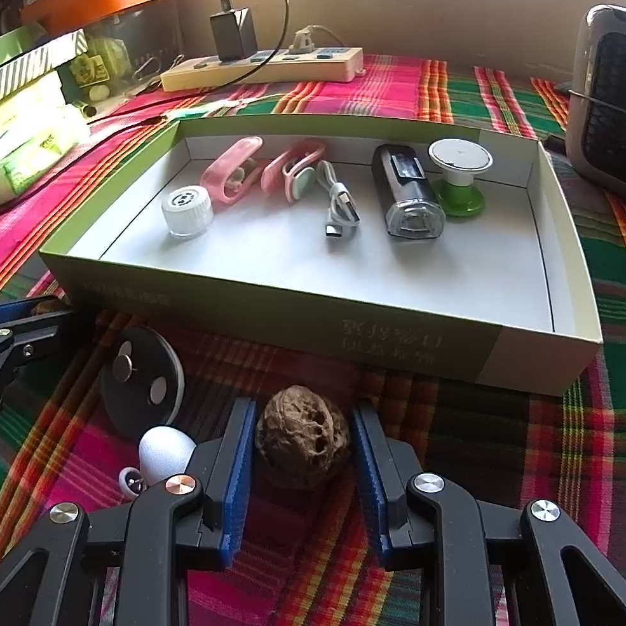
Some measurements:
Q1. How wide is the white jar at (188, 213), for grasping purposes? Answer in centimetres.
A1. 2.6 centimetres wide.

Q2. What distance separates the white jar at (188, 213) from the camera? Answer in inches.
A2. It's 7.7 inches away.

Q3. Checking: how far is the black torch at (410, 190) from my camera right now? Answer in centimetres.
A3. That's 17.6 centimetres.

